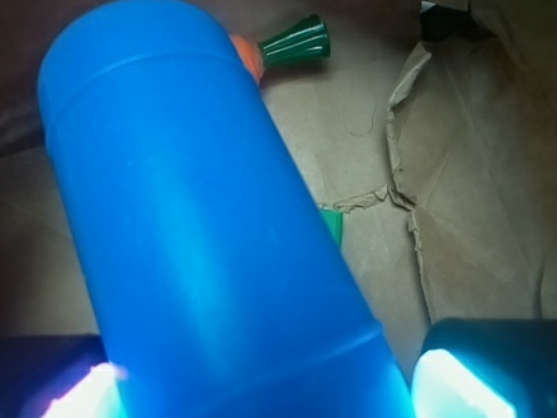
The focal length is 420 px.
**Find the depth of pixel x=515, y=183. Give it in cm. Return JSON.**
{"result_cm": 19.7}

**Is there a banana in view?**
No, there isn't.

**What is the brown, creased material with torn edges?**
It looks like cardboard or heavy brown paper.

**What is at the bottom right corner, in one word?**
Gripper

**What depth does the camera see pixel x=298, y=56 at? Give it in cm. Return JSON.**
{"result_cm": 18.9}

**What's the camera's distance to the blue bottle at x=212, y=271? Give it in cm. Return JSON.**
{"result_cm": 7.4}

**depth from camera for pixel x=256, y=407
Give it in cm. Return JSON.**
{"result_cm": 6.7}

